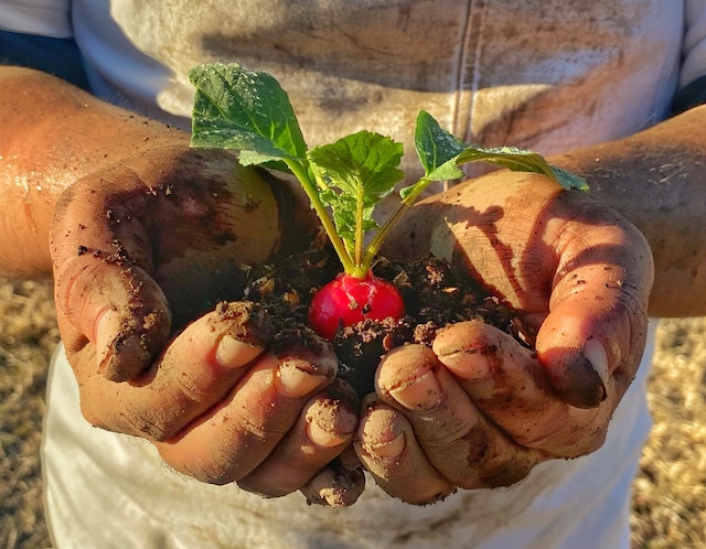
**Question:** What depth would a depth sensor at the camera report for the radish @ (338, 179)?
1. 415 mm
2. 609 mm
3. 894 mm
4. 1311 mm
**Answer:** 1. 415 mm

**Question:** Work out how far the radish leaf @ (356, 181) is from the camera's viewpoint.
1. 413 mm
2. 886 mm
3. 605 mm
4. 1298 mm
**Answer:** 1. 413 mm

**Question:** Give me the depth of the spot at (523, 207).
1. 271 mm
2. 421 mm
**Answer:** 2. 421 mm

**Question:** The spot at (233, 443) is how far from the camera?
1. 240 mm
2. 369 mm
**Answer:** 2. 369 mm

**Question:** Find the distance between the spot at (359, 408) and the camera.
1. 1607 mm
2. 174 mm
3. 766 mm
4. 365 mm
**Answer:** 4. 365 mm

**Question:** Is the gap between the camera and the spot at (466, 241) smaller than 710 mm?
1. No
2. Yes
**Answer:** 2. Yes

